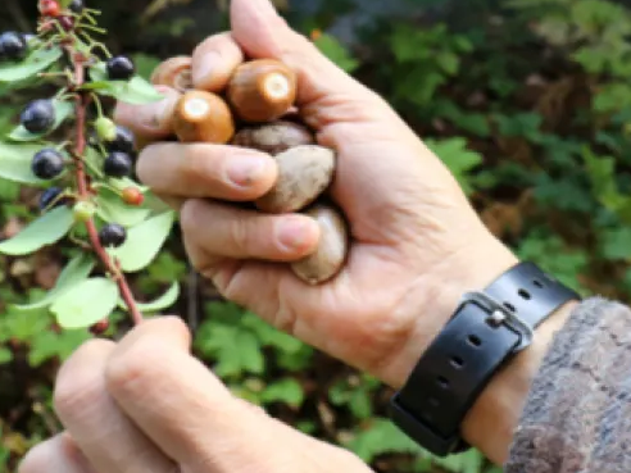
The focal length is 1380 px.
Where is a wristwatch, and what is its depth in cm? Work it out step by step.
Location: (475, 354)
Edges: (407, 435), (543, 271)
Size in the image = sqrt((543 - 407)**2 + (435 - 271)**2) = 213 px
Physical size ~ 6.7 cm
Distance = focal length * physical size / size in the image = 1380 * 6.7 / 213 = 43.4 cm
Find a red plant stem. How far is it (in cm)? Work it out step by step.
Location: (84, 195)
Edges: (69, 36), (134, 323)
Size in the image = sqrt((134 - 69)**2 + (323 - 36)**2) = 294 px
Physical size ~ 8.4 cm
Distance = focal length * physical size / size in the image = 1380 * 8.4 / 294 = 39.4 cm
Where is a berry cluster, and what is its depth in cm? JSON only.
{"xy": [77, 159], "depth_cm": 39.6}
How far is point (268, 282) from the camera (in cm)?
49.0
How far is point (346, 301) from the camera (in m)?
0.47
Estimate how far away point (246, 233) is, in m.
0.45
